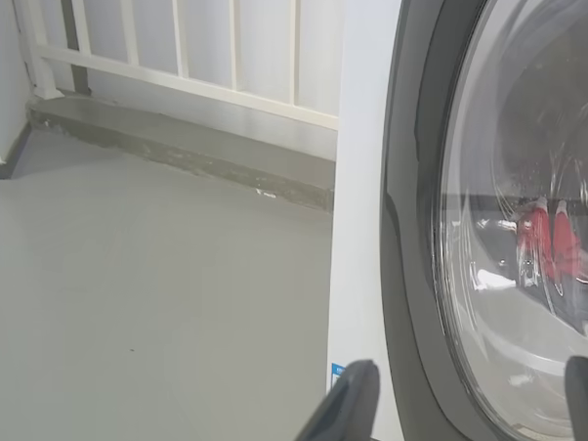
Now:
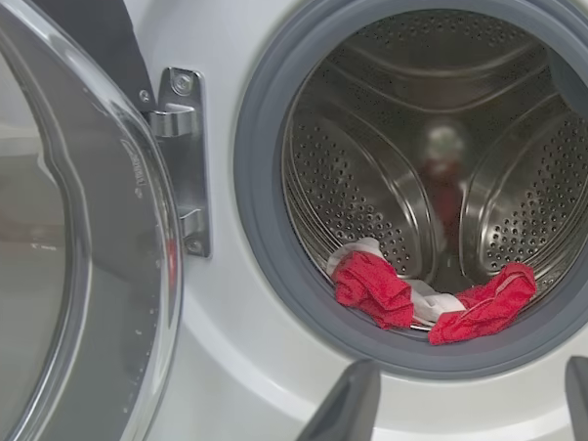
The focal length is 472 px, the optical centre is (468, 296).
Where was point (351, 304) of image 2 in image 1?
[527, 250]
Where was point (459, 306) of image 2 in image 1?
out of view
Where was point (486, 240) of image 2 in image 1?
out of view
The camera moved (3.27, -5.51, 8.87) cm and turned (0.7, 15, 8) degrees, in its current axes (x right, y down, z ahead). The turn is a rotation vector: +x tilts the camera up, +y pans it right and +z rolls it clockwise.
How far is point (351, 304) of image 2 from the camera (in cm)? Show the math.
Same point in image 1: (527, 250)
Lens distortion: small
Corrected for the turn = (527, 250) rotated by (-0.7, -15, -8) degrees = (396, 257)
Parallax in y = 257 - 304 = -47 px
Pixels from centre = 257 - 296 = -39 px
Depth = (focal length × move down - pixels from centre × move ahead) / parallax = (472 × (-5.51) - (-39) × 8.87) / (-47) = (-2600.72 - (-345.93)) / (-47) = -2254.79 / (-47) = 48.0 cm
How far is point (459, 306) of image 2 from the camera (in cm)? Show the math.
Same point in image 1: out of view, so can't triangulate
Depth ≈ 50.0 cm
